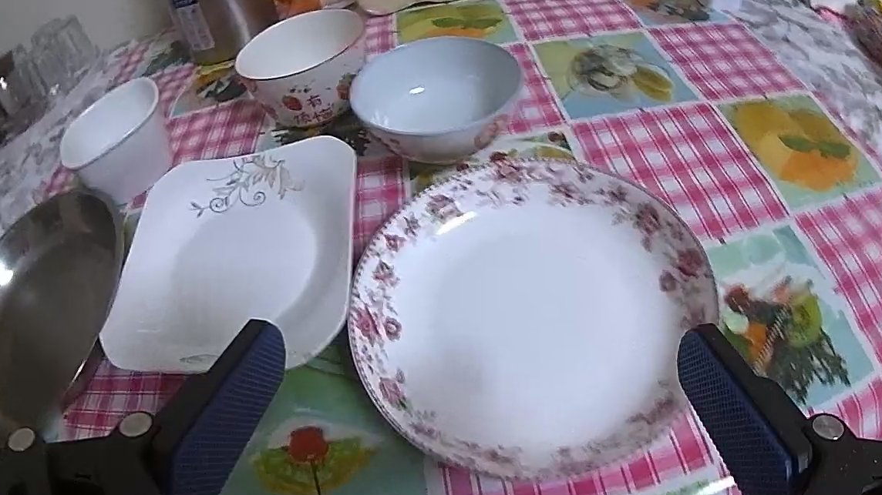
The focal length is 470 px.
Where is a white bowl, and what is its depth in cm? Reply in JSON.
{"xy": [436, 99], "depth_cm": 34.4}
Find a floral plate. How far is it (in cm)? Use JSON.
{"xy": [522, 308], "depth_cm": 23.7}
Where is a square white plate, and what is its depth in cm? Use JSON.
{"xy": [235, 239], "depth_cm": 28.4}
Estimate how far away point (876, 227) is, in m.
0.247
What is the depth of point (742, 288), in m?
0.235
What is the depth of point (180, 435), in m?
0.060
